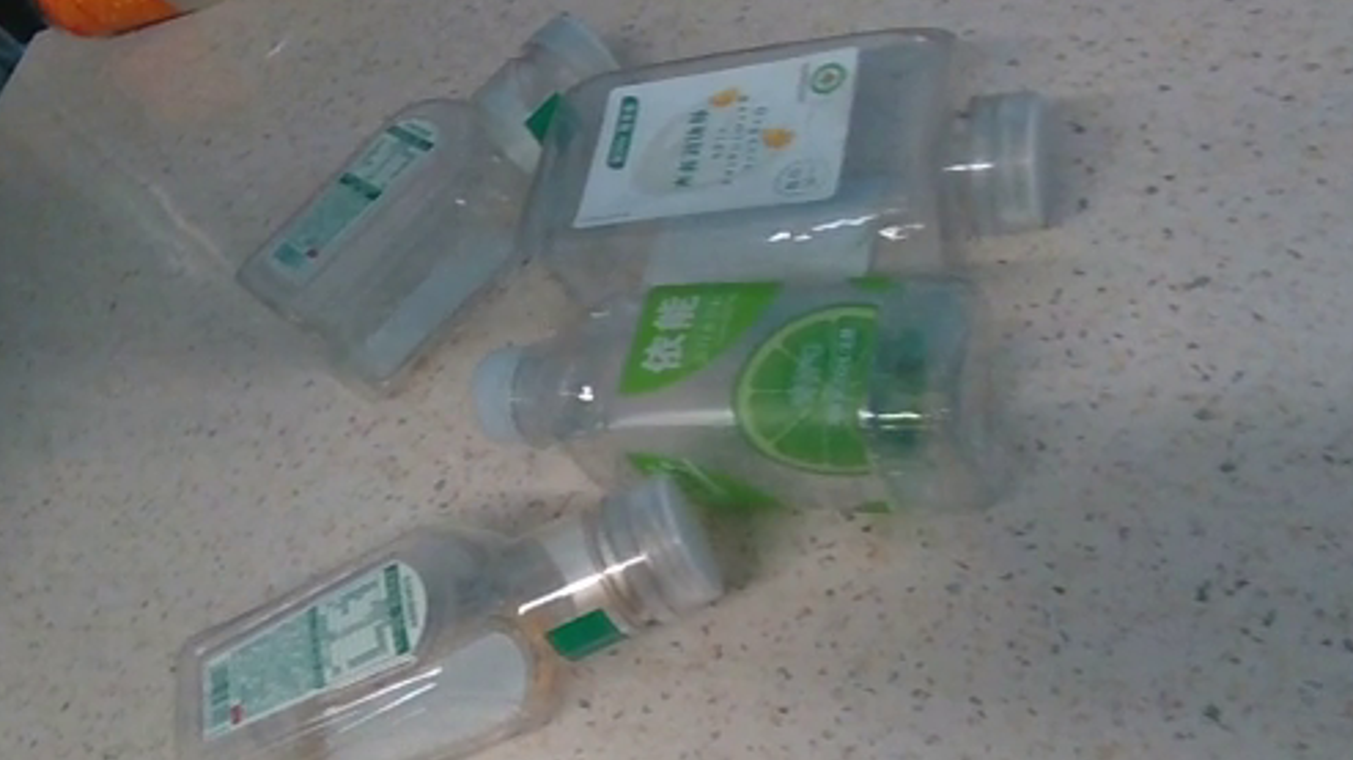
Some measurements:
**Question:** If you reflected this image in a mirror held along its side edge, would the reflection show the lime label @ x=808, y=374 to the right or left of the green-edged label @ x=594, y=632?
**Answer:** Left.

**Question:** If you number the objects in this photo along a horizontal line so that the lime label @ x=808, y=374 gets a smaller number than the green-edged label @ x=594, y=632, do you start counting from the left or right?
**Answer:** Right.

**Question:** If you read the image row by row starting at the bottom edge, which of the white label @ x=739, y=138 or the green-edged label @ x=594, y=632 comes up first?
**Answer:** The green-edged label.

